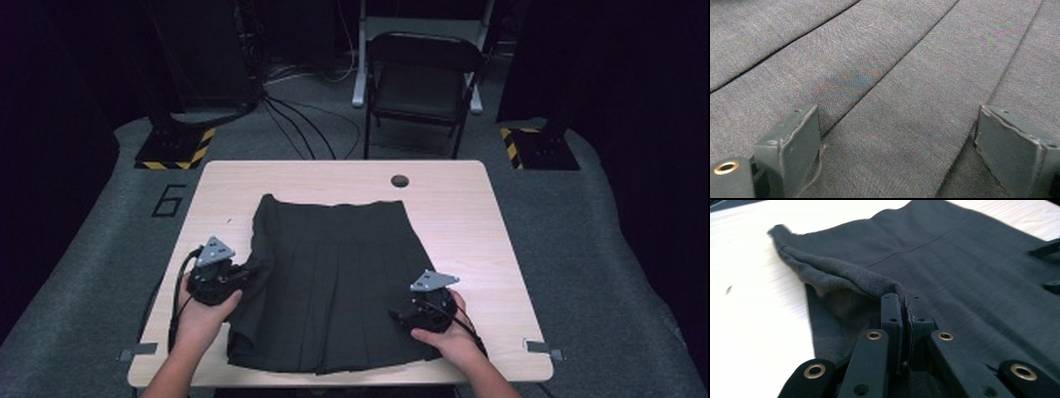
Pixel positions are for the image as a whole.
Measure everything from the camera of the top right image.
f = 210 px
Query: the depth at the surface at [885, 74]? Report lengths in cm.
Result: 12.0 centimeters
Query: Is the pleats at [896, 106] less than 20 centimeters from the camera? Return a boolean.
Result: true
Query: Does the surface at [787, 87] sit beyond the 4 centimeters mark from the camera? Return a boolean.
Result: true
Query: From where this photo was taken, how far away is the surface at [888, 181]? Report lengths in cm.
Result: 9.1 centimeters
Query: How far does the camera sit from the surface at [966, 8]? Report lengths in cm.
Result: 17.0 centimeters
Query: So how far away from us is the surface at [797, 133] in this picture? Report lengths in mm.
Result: 67 millimeters
